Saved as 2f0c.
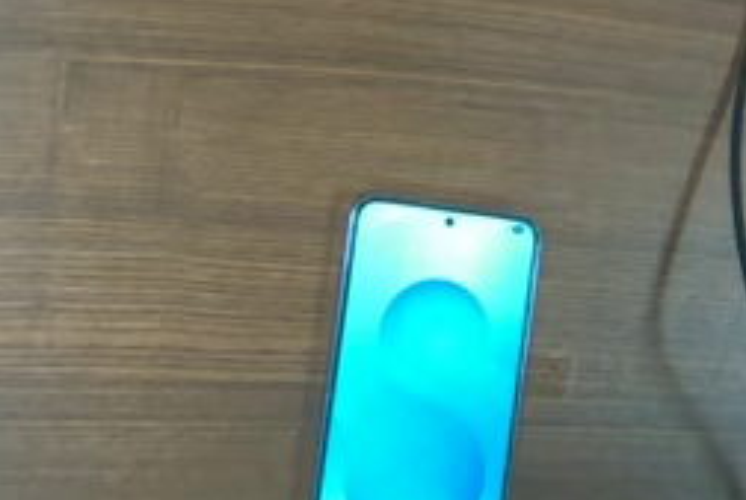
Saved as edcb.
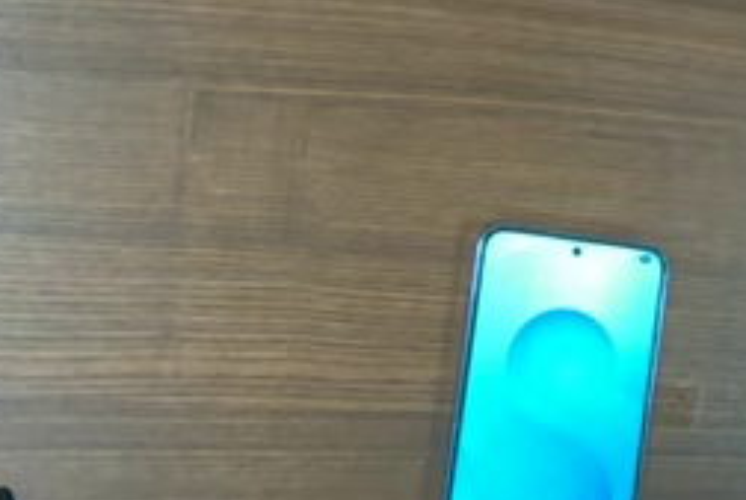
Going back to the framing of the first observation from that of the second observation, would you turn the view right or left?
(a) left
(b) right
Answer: b
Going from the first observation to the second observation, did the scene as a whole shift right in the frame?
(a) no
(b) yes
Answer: b
